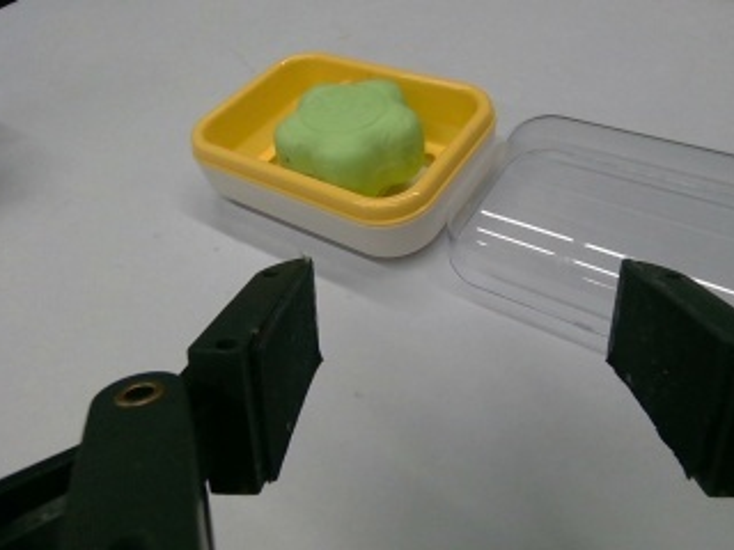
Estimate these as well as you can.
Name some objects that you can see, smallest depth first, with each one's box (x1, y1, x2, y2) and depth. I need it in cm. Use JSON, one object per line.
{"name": "green flower-shaped soap", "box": [275, 80, 424, 197], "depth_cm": 20.2}
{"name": "yellow and white container", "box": [193, 53, 495, 257], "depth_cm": 25.1}

